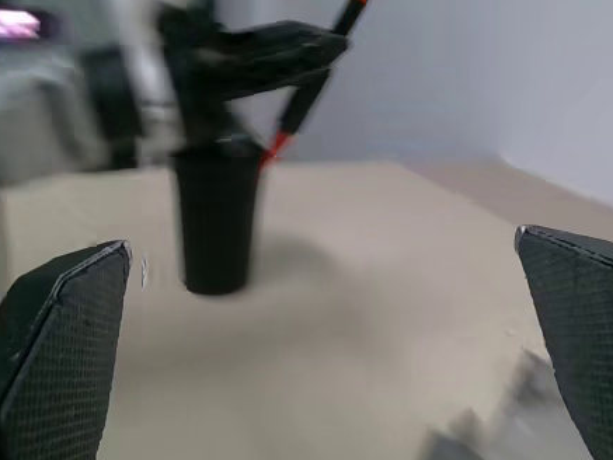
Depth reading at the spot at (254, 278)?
48.5 cm
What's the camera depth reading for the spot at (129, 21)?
26.6 cm
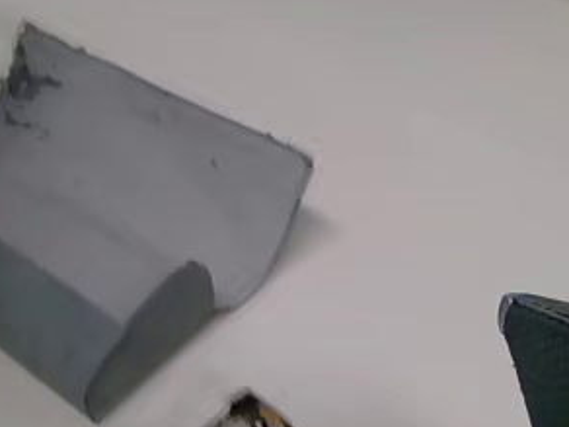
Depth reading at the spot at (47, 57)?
32.7 cm
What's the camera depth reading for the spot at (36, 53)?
32.8 cm
